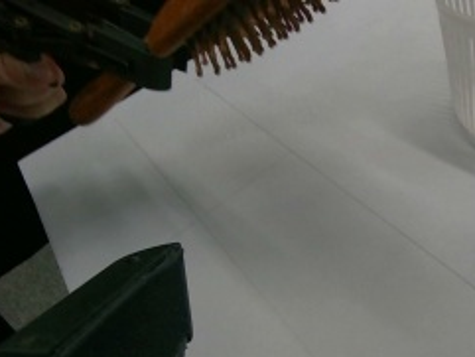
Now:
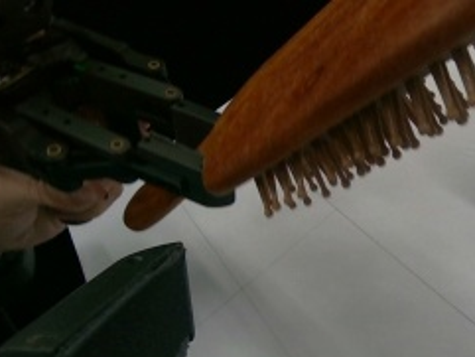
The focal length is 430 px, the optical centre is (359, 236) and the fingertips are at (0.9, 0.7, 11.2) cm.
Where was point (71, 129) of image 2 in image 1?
[35, 9]
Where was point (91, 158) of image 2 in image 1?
[52, 35]
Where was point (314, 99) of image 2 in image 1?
out of view
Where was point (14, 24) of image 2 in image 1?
out of view
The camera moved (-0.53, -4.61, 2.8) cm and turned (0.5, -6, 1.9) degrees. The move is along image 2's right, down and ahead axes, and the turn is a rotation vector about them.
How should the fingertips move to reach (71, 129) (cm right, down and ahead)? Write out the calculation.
Match in image 1: (35, 9)
Lens distortion: small
Without the rotation = (35, 9) rotated by (-0.5, 6, -1.9) degrees = (95, 39)
Parallax in y = 39 - 129 = -90 px
Pixels from centre = 39 - 236 = -197 px
Depth = (focal length * move down - pixels from centre * move ahead) / parallax = (430 * (-4.61) - (-197) * 2.8) / (-90) = (-1982.3 - (-551.6)) / (-90) = -1430.7 / (-90) = 15.9 cm
Right of the camera ~ -10.8 cm
Down from the camera ~ -4.0 cm
From the fingertips = (right, down, depth) - fingertips = (-10.8, -4.0, 15.9) - (0.9, 0.7, 11.2) = (-11.7, -4.7, 4.7) cm
Would the fingertips close on that exact spot? no
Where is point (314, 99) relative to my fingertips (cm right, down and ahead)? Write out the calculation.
Match in image 1: out of view, so can't triangulate
Depth ~ 11.0 cm
Right of the camera = (x - centre x) * depth / focal length = (314 - 359) * 11.0 / 430 = -1.2 cm
Down from the camera = (y - centre y) * depth / focal length = (99 - 236) * 11.0 / 430 = -3.5 cm
From the fingertips = (right, down, depth) - fingertips = (-1.2, -3.5, 11.0) - (0.9, 0.7, 11.2) = (-2.1, -4.2, -0.2) cm
Would the fingertips close on that exact spot? no
